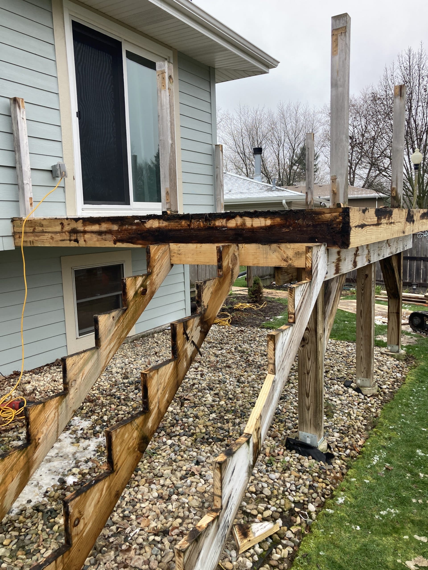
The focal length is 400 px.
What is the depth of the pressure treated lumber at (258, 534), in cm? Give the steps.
Edge pixels: (234, 539), (281, 523)
Physical size ≈ 29.5 cm
Size in the image = √((281 - 234)² + (539 - 523)²) = 50 px
Depth = focal length · physical size / size in the image = 400 · 29.5 / 50 = 236.0 cm
